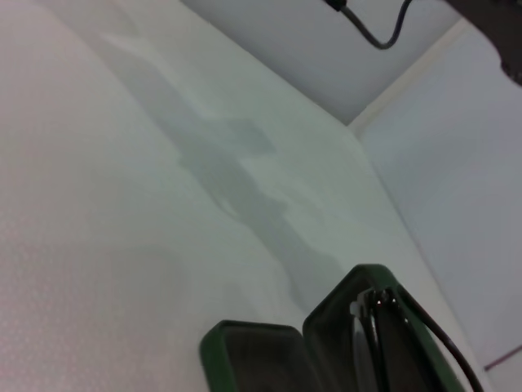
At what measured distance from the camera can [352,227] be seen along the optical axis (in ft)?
1.59

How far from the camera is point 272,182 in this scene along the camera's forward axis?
0.42m

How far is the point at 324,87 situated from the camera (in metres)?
0.69

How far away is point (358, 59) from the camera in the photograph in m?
0.67

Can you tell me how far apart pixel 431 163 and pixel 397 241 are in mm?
115

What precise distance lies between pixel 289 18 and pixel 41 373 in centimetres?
52.2

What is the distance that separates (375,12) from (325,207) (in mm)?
303

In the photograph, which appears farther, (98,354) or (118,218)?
(118,218)

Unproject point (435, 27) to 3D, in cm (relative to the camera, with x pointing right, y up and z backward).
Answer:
(22.1, 22.3, -65.3)

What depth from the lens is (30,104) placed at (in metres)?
0.27

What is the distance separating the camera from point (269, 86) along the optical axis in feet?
1.93

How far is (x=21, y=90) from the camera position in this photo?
0.27m

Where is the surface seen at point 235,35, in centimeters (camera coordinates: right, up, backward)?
(-3.8, 19.6, -59.9)

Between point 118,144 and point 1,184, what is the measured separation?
3.22 inches

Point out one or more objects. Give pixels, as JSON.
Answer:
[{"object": "glasses", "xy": [372, 313]}, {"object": "open case", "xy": [253, 359]}]

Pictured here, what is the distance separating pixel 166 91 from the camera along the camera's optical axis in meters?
0.38

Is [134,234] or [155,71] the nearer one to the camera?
[134,234]

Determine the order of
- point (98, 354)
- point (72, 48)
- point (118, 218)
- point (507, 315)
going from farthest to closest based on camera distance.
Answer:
point (507, 315) → point (72, 48) → point (118, 218) → point (98, 354)
